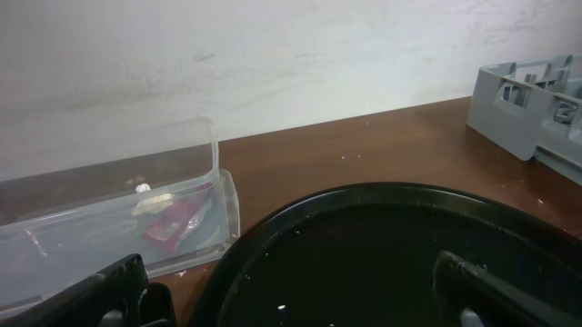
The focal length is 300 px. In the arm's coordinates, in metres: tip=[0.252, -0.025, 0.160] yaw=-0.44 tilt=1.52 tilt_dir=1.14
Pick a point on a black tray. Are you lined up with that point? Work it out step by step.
Black tray: pixel (328, 267)
Where the gripper would land if lowered straight down: below the image
Error right in the image ≈ 0.019 m
Error up in the image ≈ 0.140 m
Image right, in the arm's axes = (cos(yaw), sin(yaw)) = (cos(-0.44), sin(-0.44)) = (0.905, -0.426)
Image up, in the arm's axes = (-sin(yaw), cos(yaw)) = (0.426, 0.905)
Move = error right × image right + error up × image up = 0.019 × (0.905, -0.426) + 0.140 × (0.426, 0.905) = (0.077, 0.119) m
New position = tip + move = (0.252, -0.025) + (0.077, 0.119) = (0.329, 0.094) m
Length of the move = √(0.077² + 0.119²) = 0.142 m
Lined up (within 0.02 m)? 0.142 ≥ 0.02, so no
